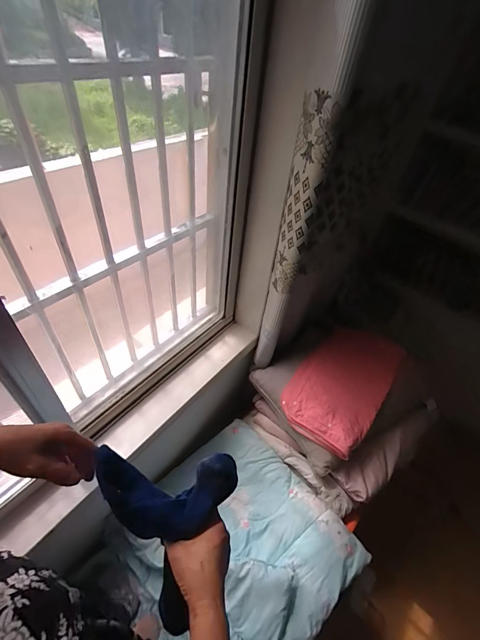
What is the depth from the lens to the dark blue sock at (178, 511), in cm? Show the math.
Edge pixels: (95, 474), (237, 483)
Real size across the line of sight ≈ 18.3 cm
Size in pixels = √((237 - 95)² + (483 - 474)²) = 142 px
Focal length ≈ 310 px
Distance = focal length · real size / size in pixels = 310 · 18.3 / 142 = 40.0 cm
